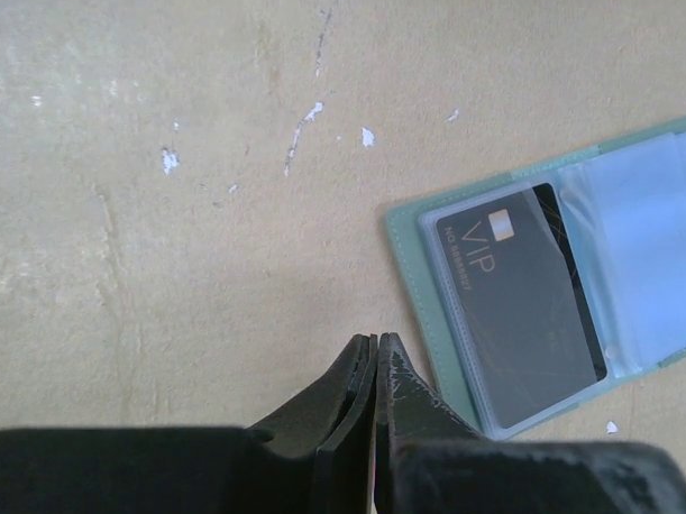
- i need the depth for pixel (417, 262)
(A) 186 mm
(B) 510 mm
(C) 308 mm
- (A)
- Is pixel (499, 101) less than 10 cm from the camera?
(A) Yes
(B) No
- (B)
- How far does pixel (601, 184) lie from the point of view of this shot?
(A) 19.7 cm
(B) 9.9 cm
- (A)
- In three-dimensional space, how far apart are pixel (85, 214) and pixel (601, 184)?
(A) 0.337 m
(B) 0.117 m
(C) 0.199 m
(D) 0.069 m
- (C)
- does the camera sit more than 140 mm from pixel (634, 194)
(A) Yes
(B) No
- (A)
